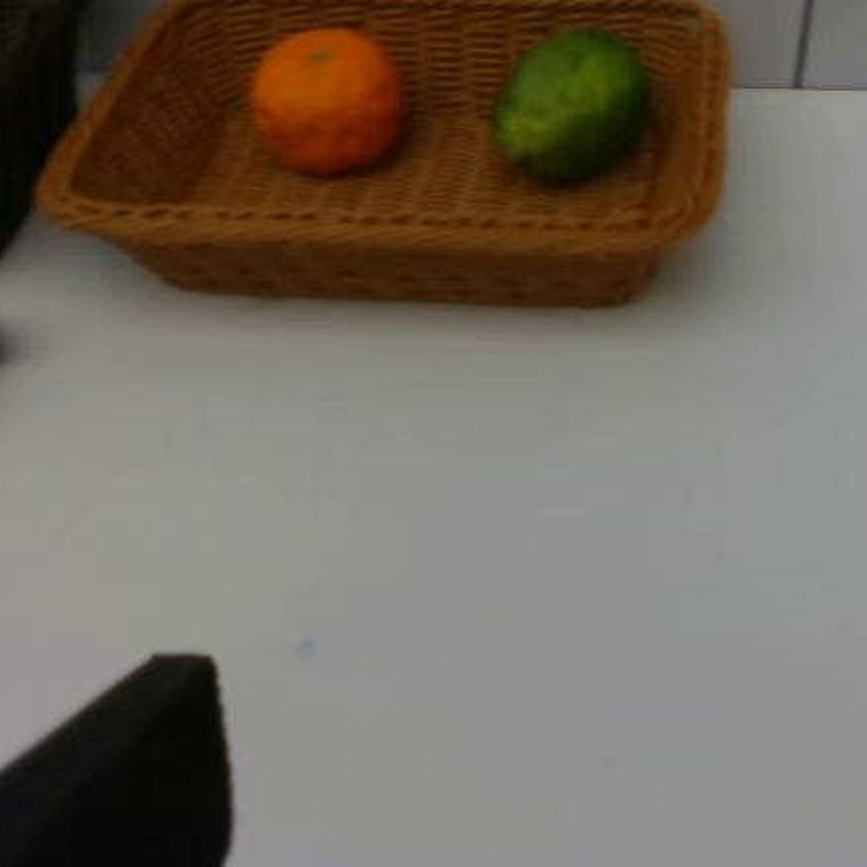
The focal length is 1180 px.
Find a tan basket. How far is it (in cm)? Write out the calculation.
Pixel: (160, 168)
Edge pixels: (65, 138), (725, 153)
Apparent size = √((725 − 65)² + (153 − 138)²) = 660 px
Actual size ≈ 29.4 cm
Depth = focal length × actual size / apparent size = 1180 × 29.4 / 660 = 52.6 cm
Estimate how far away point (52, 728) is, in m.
0.417
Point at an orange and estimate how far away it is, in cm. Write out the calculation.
Pixel: (328, 89)
Edge pixels: (251, 102), (404, 102)
Apparent size = 404 − 251 = 153 px
Actual size ≈ 7.4 cm
Depth = focal length × actual size / apparent size = 1180 × 7.4 / 153 = 57.1 cm
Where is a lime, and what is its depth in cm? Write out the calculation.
Pixel: (572, 107)
Edge pixels: (533, 175), (616, 36)
Apparent size = √((616 − 533)² + (175 − 36)²) = 162 px
Actual size ≈ 7.8 cm
Depth = focal length × actual size / apparent size = 1180 × 7.8 / 162 = 56.8 cm
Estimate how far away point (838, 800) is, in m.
0.384
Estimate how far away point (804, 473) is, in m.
0.475
